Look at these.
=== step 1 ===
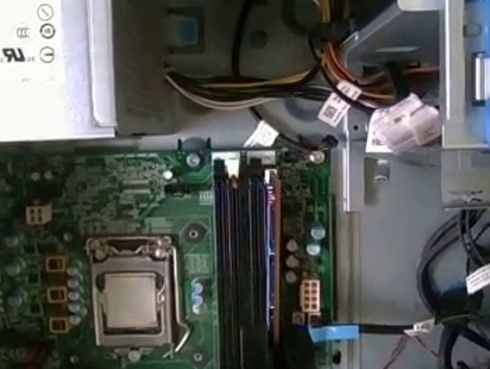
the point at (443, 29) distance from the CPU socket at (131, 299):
23 centimetres
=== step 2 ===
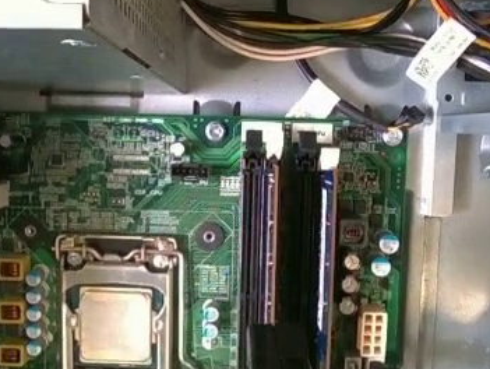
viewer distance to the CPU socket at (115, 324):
23 centimetres
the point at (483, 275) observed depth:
25 centimetres
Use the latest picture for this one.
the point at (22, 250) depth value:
23 centimetres
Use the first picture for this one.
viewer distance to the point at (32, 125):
18 centimetres
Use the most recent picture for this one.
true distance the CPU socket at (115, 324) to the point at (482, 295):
16 centimetres
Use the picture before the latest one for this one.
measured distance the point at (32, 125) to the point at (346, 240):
22 centimetres
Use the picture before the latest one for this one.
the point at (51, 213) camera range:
33 centimetres
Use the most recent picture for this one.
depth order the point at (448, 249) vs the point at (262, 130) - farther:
the point at (448, 249)
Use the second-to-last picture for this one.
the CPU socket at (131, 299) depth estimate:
33 centimetres
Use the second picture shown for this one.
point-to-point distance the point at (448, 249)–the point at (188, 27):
15 centimetres
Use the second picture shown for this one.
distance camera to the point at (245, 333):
23 centimetres
